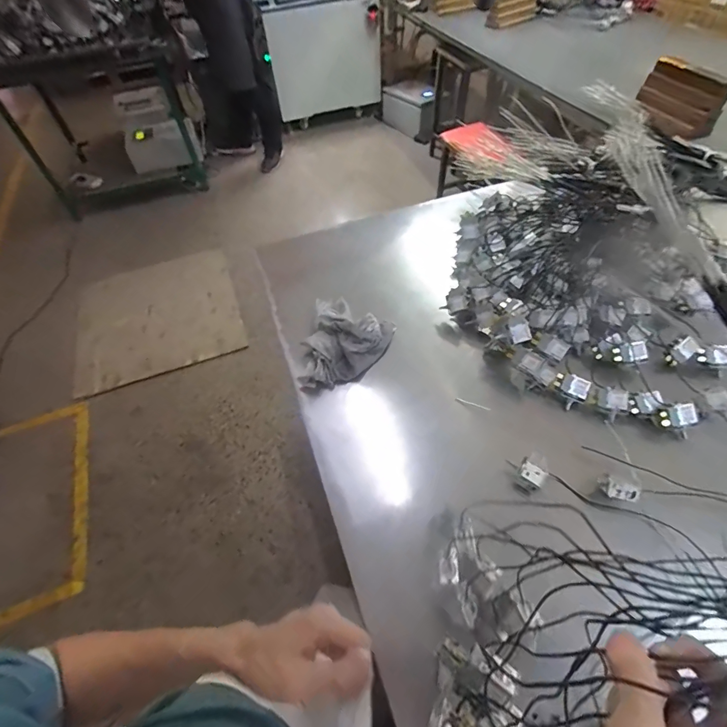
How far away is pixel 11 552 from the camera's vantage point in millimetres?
1243

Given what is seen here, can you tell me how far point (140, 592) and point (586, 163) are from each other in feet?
5.533

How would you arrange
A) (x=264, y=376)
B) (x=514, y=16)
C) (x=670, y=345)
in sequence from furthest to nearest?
(x=514, y=16), (x=264, y=376), (x=670, y=345)

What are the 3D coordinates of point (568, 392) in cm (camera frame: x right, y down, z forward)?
(33.8, 4.8, 65.8)

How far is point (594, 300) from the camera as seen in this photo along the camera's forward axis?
747 mm

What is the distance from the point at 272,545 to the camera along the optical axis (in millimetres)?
1276

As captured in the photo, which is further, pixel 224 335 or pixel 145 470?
pixel 224 335

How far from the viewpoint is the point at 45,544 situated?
125.5cm

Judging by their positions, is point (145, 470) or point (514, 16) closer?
point (145, 470)

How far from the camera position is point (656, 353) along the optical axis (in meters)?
0.707

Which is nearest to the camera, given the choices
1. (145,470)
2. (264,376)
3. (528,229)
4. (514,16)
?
(528,229)

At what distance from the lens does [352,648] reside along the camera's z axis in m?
0.334

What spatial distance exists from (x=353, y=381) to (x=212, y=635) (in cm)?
42.5

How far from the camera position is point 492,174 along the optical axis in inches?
39.45

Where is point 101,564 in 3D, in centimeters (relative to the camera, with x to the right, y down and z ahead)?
(-80.8, 62.0, 123.0)

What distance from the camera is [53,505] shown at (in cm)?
133.0

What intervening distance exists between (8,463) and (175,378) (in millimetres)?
612

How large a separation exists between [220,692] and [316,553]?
2.752ft

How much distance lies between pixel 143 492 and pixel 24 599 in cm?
39.3

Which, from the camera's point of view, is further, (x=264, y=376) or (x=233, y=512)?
(x=264, y=376)

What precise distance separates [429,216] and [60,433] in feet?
5.005

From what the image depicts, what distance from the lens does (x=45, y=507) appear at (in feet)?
4.352

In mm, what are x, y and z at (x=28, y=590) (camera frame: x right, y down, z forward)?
(-981, 665, 1166)
